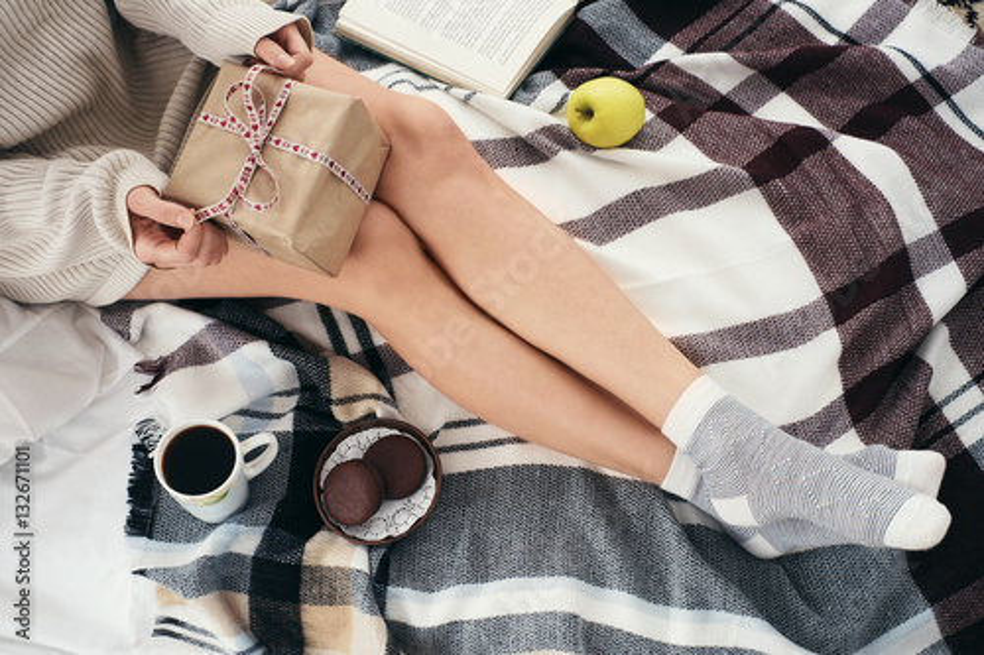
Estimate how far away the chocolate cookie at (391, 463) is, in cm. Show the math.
Opposite edges: (383, 437), (413, 494)
Physical size ≈ 7.1 cm
Size in pixels = √((413 − 383)² + (494 − 437)²) = 64 px
Focal length ≈ 790 px
Distance from the camera = focal length × physical size ÷ size in pixels = 790 × 7.1 ÷ 64 = 87.6 cm
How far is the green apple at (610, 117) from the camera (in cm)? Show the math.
Opposite edges: (565, 112), (646, 112)
Physical size ≈ 9.9 cm
Size in pixels = 646 − 565 = 81 px
Distance from the camera = focal length × physical size ÷ size in pixels = 790 × 9.9 ÷ 81 = 96.6 cm
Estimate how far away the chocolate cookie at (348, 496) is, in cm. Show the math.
Opposite edges: (352, 460), (352, 526)
Physical size ≈ 7.1 cm
Size in pixels = 526 − 460 = 66 px
Distance from the camera = focal length × physical size ÷ size in pixels = 790 × 7.1 ÷ 66 = 85.0 cm
